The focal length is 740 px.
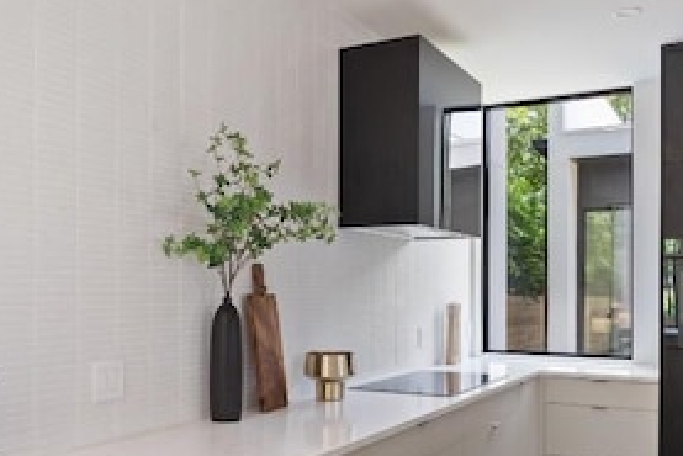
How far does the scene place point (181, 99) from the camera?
7.77ft

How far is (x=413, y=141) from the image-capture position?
3093 millimetres

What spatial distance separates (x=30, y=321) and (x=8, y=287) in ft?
0.34

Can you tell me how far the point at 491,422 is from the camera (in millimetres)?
3225

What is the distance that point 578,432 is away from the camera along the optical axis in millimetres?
3856

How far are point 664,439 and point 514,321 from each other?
1465 millimetres

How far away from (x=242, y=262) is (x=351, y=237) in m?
0.93

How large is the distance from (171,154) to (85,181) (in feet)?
1.19

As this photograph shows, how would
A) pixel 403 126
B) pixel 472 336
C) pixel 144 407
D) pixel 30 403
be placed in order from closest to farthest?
pixel 30 403
pixel 144 407
pixel 403 126
pixel 472 336

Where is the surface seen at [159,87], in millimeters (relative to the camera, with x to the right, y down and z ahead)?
(-546, -412, 2280)

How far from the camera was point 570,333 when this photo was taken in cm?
474

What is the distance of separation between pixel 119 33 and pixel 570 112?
3.49 meters

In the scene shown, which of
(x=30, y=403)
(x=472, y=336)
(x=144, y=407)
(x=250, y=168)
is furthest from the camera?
(x=472, y=336)

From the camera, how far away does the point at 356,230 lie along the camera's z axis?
3.31 m

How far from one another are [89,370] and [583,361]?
3.37 m

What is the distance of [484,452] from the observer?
10.3 ft

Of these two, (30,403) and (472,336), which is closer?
(30,403)

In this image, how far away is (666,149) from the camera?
3738mm

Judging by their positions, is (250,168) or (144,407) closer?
(144,407)

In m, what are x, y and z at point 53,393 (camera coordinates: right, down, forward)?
(-0.74, 0.43, 1.87)

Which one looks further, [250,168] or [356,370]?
[356,370]

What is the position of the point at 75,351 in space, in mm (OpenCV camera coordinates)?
(-698, 328, 1931)

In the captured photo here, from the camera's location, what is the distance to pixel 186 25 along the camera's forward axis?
242 cm
